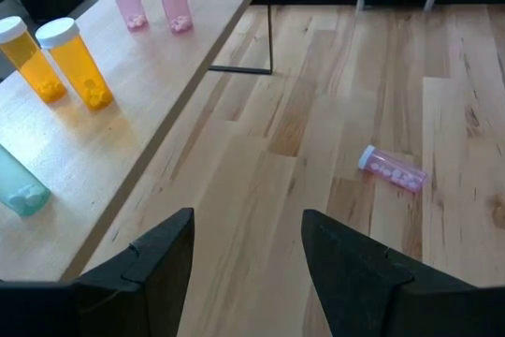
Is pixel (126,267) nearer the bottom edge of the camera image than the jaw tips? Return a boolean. True.
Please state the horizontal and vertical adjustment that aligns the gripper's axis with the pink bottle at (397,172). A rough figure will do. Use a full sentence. The in-plane displacement from the gripper axis to the pink bottle at (397,172) amounts to 17 cm to the right and 5 cm down.
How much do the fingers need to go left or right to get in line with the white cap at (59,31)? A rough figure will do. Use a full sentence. The sideways correction needed to align the end effector with the white cap at (59,31) is 12 cm to the left.
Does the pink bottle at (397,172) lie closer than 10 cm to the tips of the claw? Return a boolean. false
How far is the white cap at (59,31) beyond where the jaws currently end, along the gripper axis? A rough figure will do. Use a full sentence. In the pointing direction, the distance still to close between the jaws and the white cap at (59,31) is 11 cm.
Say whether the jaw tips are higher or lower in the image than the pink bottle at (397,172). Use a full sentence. The jaw tips are lower in the image.
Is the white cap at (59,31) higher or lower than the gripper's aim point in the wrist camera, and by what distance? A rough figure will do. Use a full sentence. The up/down offset of the white cap at (59,31) from the tool axis, in the gripper's own frame, is 7 cm up.
